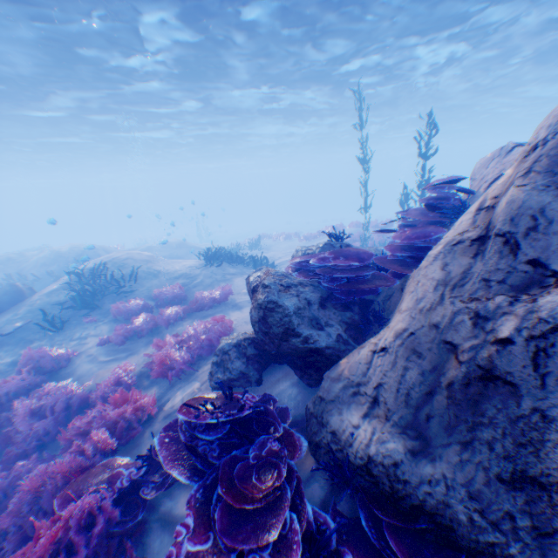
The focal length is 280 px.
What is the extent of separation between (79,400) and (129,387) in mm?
1239

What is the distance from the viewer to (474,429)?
8.45 ft

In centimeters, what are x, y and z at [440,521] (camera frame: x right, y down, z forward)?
(145, 218, 251)

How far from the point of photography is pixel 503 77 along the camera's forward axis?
71.7ft

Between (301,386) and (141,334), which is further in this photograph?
(141,334)

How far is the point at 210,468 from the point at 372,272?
148 inches

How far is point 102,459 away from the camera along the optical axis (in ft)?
14.7

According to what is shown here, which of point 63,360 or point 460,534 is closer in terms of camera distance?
point 460,534

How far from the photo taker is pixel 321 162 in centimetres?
7188

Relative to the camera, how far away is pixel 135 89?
59.3ft

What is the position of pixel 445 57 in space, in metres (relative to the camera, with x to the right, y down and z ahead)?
(10.50, -13.90, 17.55)

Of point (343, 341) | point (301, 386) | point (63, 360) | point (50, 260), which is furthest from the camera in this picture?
point (50, 260)

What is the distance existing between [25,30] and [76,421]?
15767mm

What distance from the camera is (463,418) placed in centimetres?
265

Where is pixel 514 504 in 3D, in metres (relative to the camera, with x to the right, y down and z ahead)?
(1.94, 1.85, 2.29)

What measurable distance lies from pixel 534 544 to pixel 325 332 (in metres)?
2.76

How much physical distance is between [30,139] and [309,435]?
37.5 m

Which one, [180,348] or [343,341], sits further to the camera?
[180,348]

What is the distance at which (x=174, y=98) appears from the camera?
20297 mm

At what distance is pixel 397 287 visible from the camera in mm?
4875

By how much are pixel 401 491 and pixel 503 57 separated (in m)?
26.3

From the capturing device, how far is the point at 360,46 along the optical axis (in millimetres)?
15219

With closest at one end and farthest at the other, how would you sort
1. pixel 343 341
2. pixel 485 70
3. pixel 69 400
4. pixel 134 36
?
pixel 343 341 → pixel 69 400 → pixel 134 36 → pixel 485 70
